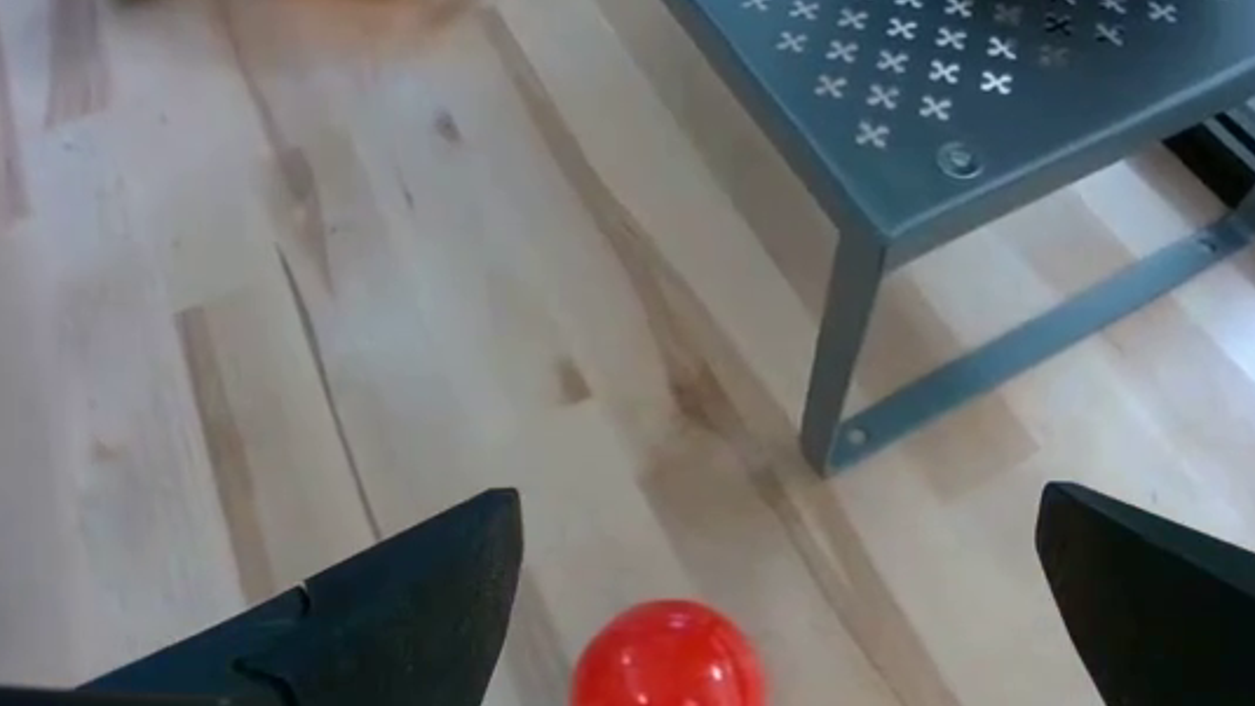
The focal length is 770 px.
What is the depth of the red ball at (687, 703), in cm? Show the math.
True span: about 5.1 cm
Endpoints: (571, 703), (763, 703)
Apparent span = 763 - 571 = 192 px
Distance = focal length * true span / apparent span = 770 * 5.1 / 192 = 20.5 cm
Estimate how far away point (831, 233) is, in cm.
31.3
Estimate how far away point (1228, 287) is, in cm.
30.2
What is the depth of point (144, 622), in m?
0.245
